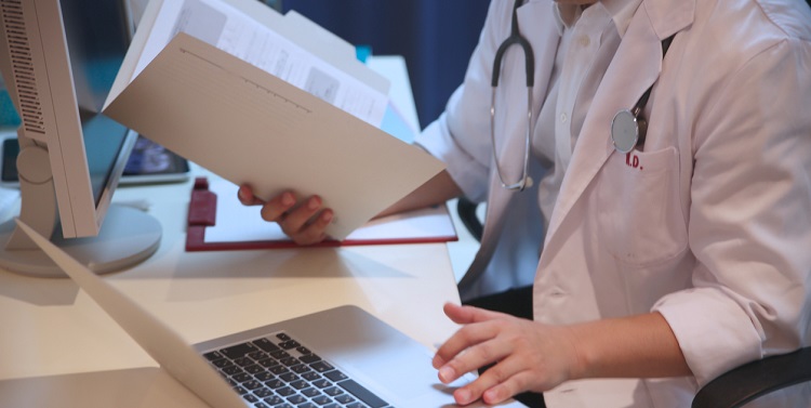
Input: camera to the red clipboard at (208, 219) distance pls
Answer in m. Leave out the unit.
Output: 1.53
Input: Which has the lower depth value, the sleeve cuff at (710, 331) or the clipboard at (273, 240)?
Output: sleeve cuff
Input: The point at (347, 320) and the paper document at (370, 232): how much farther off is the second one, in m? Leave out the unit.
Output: 0.23
